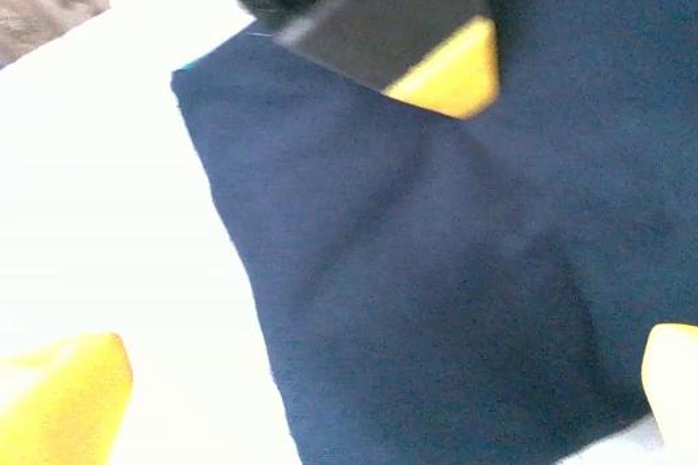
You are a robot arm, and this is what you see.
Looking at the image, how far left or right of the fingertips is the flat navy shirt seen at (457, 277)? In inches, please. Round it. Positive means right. +1
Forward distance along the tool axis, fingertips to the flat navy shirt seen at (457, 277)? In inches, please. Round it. 3
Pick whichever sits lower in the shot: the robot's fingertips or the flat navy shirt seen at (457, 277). the robot's fingertips
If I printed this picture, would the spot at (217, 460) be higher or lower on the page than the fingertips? lower
